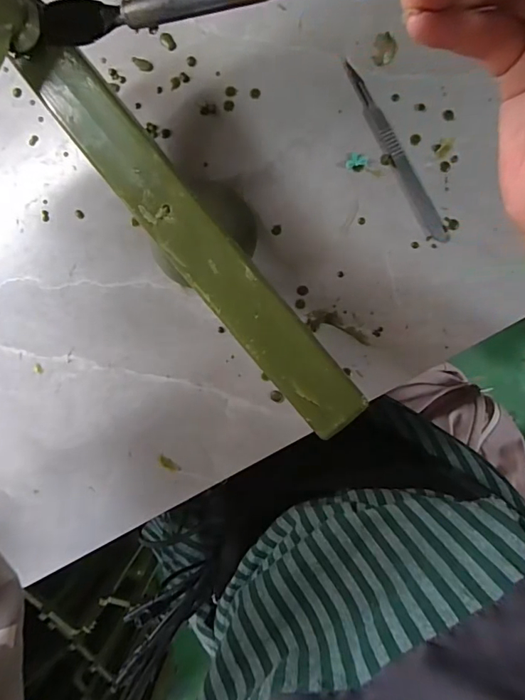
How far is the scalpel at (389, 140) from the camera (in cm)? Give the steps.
Edges: (346, 60), (441, 242)
Actual span ~ 14.7 cm
Span in the image = sqrt((441 - 346)**2 + (242 - 60)**2) = 205 px
Focal length ~ 450 px
Depth = focal length * actual span / span in the image = 450 * 14.7 / 205 = 32.3 cm
